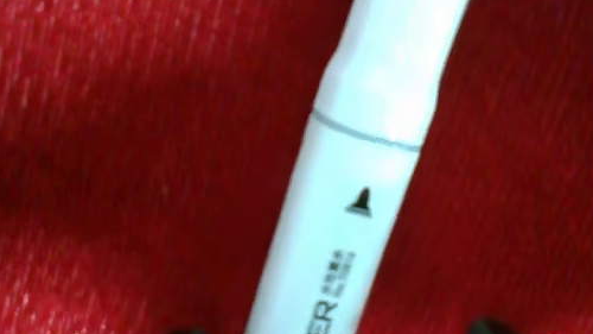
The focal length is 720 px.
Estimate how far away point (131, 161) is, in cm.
11.5
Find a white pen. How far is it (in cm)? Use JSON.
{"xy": [375, 102], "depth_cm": 10.0}
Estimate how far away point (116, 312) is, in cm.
12.2
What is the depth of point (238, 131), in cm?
11.5
